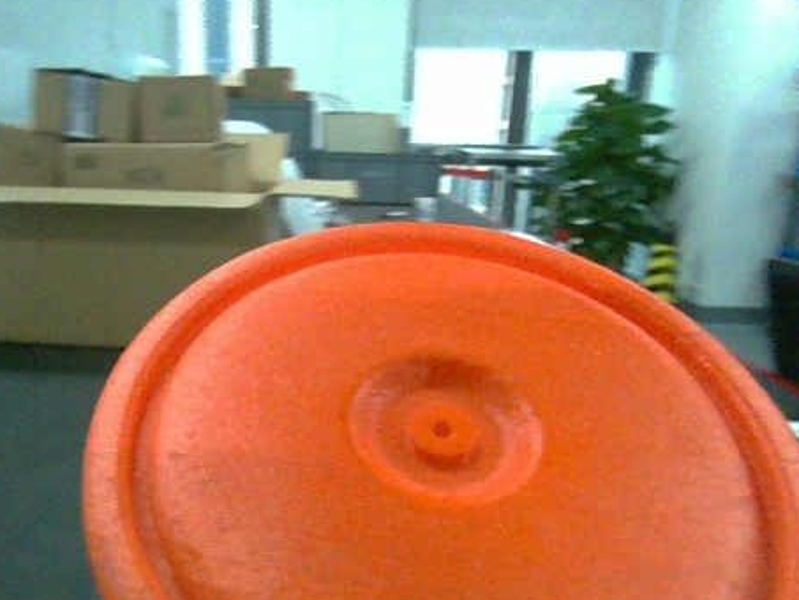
To fit around the big brown cardboard carton at (179, 106), the fingers should spread 0.134 m.
